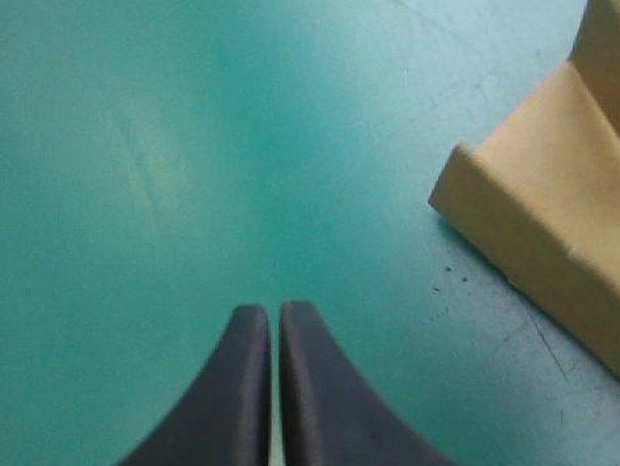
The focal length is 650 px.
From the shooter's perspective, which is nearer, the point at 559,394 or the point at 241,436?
the point at 241,436

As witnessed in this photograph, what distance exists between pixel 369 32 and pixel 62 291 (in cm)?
27.4

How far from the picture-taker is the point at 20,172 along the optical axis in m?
0.47

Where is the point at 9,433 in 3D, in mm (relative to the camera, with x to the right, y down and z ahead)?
(-200, 133, 435)

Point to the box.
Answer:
(586, 215)

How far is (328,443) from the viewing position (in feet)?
0.25

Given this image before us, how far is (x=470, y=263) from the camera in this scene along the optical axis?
14.82 inches

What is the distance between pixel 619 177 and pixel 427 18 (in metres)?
0.15

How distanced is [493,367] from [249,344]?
0.29 m

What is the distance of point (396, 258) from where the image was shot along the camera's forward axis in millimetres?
388

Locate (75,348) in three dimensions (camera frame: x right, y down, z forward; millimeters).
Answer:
(-157, 77, 434)

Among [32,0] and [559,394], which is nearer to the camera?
[559,394]

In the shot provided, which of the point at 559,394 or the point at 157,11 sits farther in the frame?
the point at 157,11

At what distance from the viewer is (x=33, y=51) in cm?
49.6

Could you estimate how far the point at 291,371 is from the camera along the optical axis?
95mm

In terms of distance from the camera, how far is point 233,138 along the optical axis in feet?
1.42

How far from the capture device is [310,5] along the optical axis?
43.7 centimetres

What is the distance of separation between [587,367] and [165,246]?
258 mm
